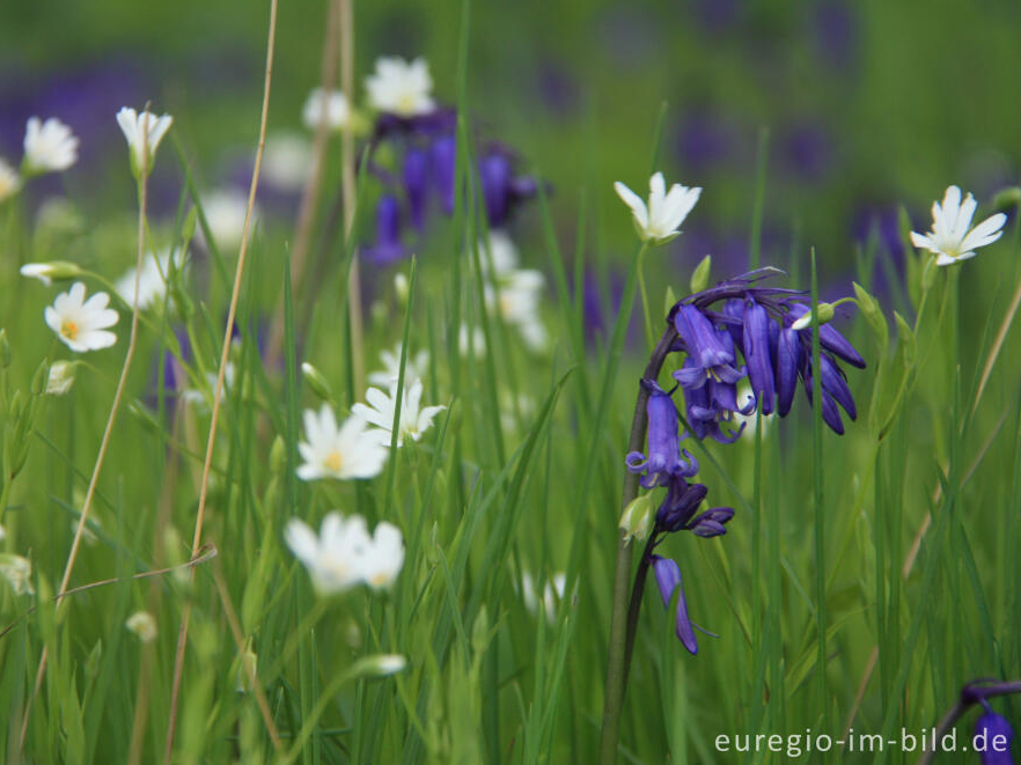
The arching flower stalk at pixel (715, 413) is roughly 37 mm across.
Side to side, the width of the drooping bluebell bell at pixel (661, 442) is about 11 mm.
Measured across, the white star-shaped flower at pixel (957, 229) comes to 17 mm.
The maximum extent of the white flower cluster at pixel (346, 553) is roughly 18 mm.
